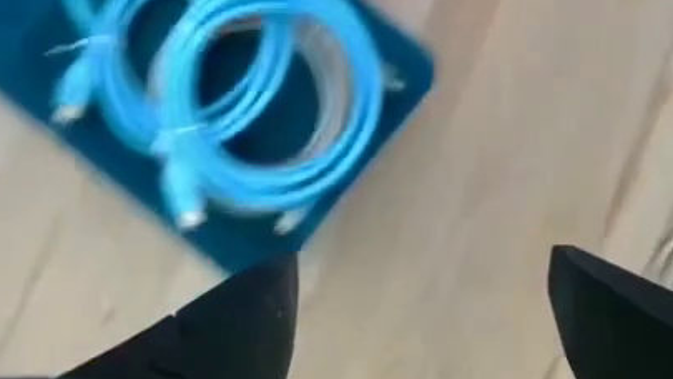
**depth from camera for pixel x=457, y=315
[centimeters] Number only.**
40.0

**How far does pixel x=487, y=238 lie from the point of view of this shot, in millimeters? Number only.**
400

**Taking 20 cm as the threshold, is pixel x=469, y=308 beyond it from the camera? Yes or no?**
Yes

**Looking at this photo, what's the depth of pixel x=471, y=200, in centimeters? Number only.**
39.9

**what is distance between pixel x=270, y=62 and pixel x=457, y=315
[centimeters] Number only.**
22.7

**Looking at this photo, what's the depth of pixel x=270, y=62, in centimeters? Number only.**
33.0

